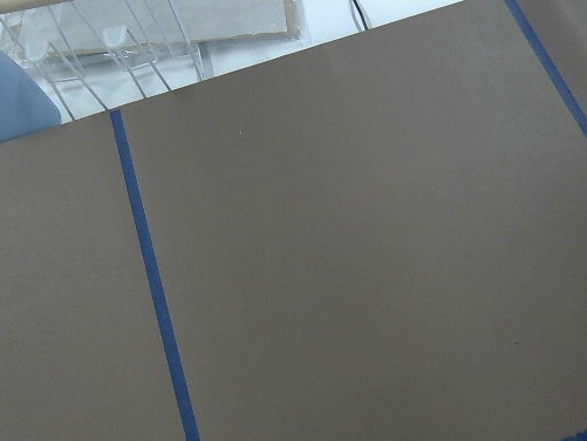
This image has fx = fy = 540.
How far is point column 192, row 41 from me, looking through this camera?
65.2 cm

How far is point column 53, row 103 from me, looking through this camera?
57.1 cm

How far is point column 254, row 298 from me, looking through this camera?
45.0 cm

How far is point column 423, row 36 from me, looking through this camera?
52.4 cm

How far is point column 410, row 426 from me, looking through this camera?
40.6 cm

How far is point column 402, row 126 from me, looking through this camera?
49.4 cm

